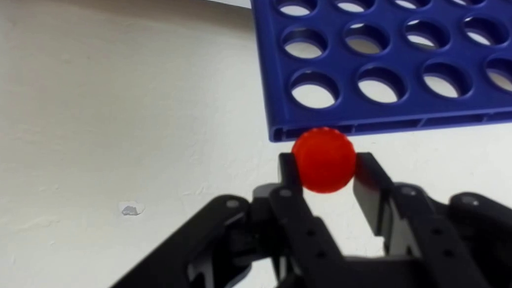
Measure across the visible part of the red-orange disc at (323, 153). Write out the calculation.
Physical size ≈ 3.0 cm
Endpoints: (316, 128), (335, 191)
Size in the image = √((335 − 316)² + (191 − 128)²) = 66 px
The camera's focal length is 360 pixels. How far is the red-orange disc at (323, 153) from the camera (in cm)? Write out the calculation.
Depth = focal length × physical size ÷ size in the image = 360 × 3.0 ÷ 66 = 16.4 cm
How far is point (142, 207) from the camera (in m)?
0.318
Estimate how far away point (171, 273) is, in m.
0.088
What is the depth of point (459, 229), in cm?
11.6
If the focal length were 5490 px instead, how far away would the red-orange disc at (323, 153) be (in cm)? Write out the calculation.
Depth = focal length × physical size ÷ size in the image = 5490 × 3.0 ÷ 66 = 249.5 cm
